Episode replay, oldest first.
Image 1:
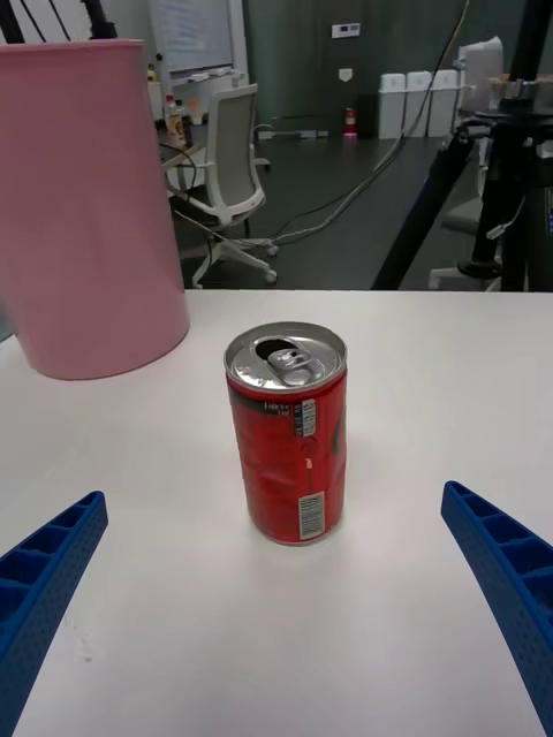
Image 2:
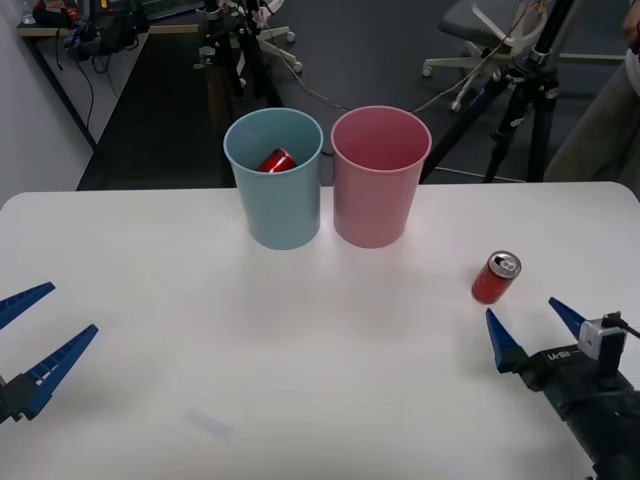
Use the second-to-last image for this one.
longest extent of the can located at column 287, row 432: 11 centimeters.
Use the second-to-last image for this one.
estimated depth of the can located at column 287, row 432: 18 centimeters.
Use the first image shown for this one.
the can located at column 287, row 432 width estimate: 5 centimeters.
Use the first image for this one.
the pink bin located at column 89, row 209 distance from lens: 30 centimeters.
